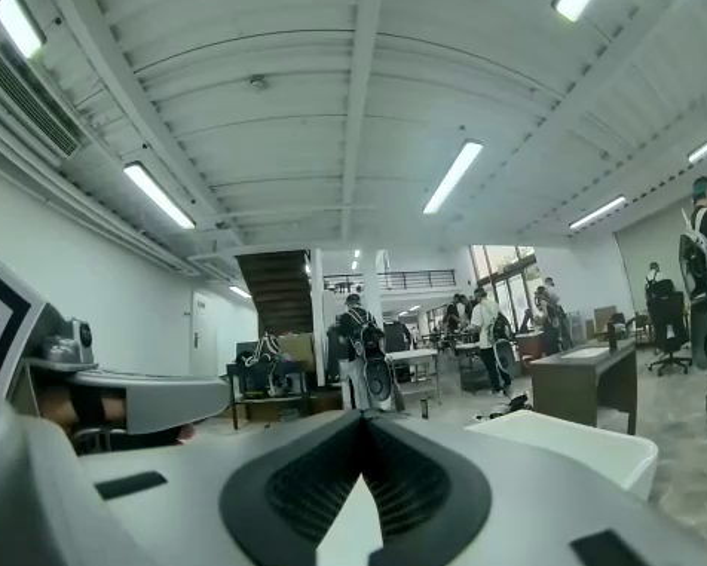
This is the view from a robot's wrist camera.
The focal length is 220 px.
Point (424,95) — depth? (Unit: m) Digits only.

1.52

Farther one, point (545,205) or point (409,119)?

point (545,205)

What's the z-distance of point (274,204) from the camera? (Unit: m) Digits only.

2.86

am i right that point (511,128) is further from camera than point (372,189)
Write 1 for yes and 0 for no.

0

